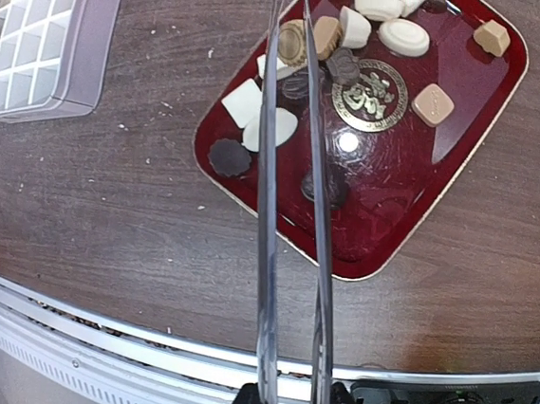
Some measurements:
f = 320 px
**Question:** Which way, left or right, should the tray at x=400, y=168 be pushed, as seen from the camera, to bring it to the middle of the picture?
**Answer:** left

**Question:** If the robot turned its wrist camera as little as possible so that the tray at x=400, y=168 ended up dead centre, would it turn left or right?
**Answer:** right

